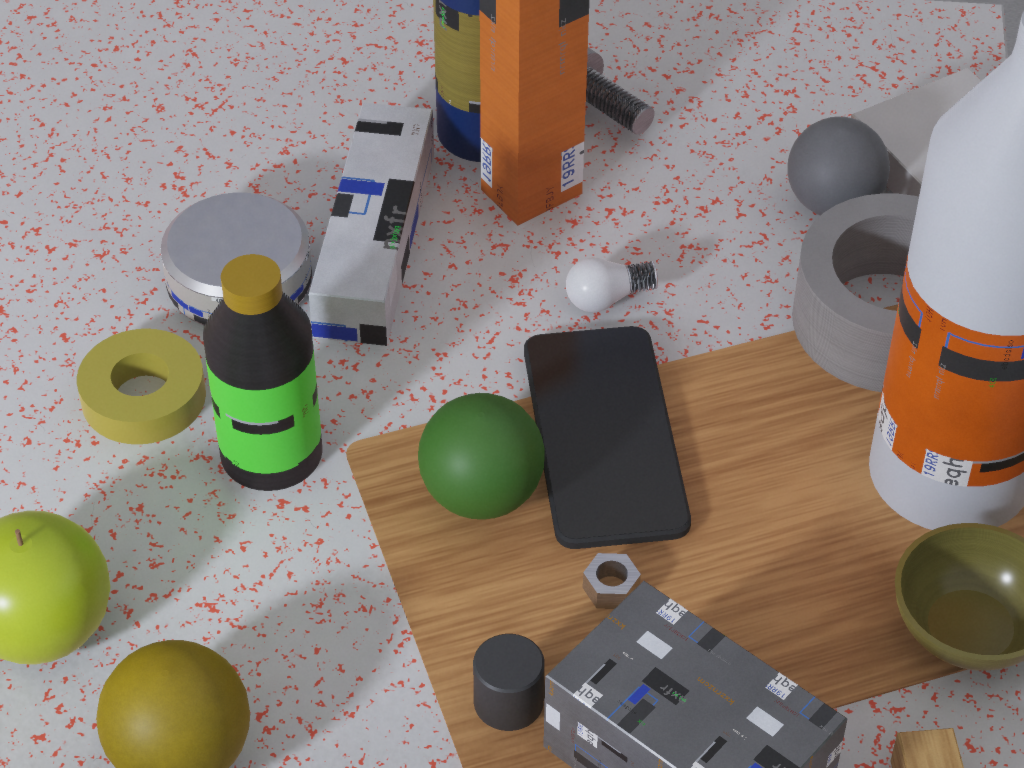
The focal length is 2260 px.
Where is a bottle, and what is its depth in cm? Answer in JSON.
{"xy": [262, 378], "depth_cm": 115.2}
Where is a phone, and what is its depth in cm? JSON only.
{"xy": [606, 438], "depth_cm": 123.2}
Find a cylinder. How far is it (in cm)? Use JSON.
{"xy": [508, 682], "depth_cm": 109.4}
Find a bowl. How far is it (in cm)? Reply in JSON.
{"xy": [965, 595], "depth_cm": 116.9}
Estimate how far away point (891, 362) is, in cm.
116.0
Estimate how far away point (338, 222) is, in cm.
130.3
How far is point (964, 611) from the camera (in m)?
1.162
